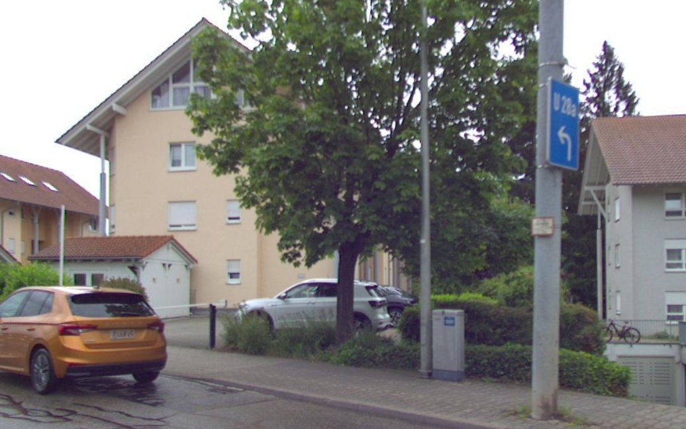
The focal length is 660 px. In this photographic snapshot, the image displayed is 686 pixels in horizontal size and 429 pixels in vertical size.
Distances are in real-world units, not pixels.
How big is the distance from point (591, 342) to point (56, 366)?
8.37 metres

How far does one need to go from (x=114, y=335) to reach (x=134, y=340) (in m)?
0.26

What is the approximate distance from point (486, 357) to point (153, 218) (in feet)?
80.7

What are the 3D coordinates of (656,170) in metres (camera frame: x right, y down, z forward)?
(16.89, -2.27, 35.42)

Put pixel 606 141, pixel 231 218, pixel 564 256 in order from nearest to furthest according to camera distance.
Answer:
pixel 564 256 < pixel 231 218 < pixel 606 141

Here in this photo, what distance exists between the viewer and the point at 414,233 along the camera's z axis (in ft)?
35.4

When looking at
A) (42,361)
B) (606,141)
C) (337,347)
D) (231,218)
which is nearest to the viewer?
(42,361)

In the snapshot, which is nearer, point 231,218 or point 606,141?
point 231,218

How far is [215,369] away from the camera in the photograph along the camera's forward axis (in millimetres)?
11592

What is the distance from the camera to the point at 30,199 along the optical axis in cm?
5596

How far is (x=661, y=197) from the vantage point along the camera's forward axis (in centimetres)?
3528

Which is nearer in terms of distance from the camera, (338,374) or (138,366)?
(138,366)

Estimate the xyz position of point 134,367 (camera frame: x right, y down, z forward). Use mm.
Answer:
(-2645, 1899, 8340)

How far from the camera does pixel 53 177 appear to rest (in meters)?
67.5

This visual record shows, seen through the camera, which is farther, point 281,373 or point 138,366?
point 281,373

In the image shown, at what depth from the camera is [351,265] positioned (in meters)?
12.9

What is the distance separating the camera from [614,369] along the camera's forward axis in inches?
347

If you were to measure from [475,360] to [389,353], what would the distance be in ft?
5.74

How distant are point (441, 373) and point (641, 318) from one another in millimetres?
28523

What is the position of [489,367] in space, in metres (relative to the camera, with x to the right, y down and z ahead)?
(2.24, 2.27, 9.88)

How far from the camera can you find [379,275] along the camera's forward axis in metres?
42.8

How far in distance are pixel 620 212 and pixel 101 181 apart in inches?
1134

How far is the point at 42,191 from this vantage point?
60472 mm
